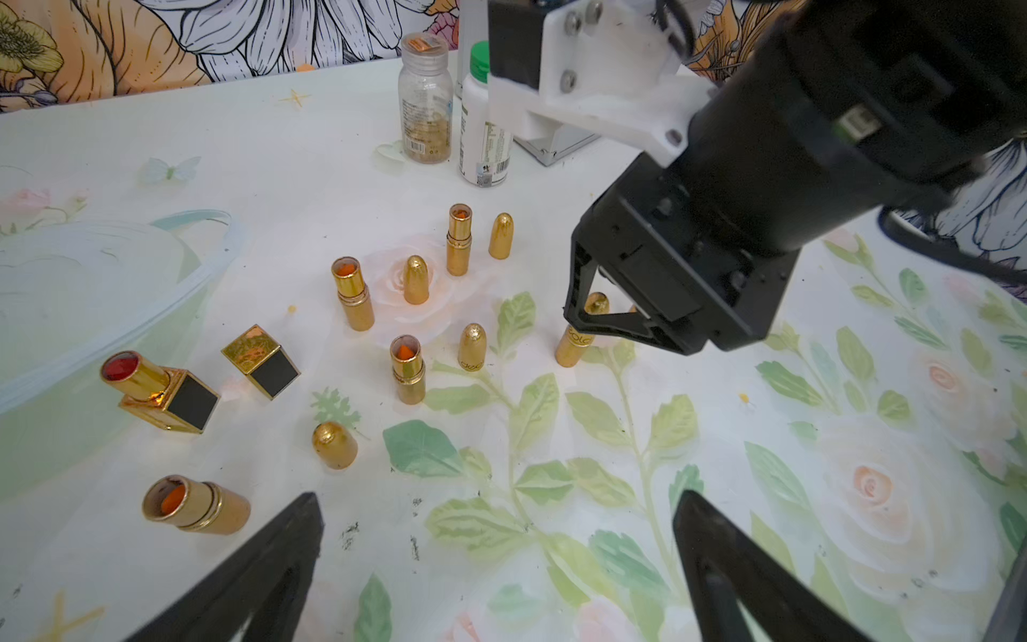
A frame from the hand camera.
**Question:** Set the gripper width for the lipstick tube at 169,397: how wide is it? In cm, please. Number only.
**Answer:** 3.1

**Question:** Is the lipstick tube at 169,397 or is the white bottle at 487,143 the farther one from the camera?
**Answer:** white bottle

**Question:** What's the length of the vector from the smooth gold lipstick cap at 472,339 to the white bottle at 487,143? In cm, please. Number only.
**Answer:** 18.6

